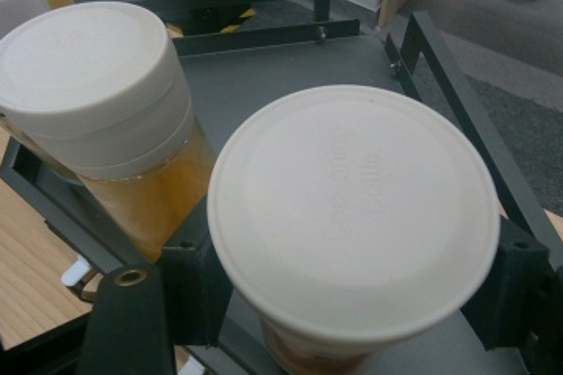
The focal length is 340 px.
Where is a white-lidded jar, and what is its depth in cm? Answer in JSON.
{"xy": [83, 82], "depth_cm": 9.3}
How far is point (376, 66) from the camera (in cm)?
28.5
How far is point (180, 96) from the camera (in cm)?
11.3
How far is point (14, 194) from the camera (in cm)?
35.5
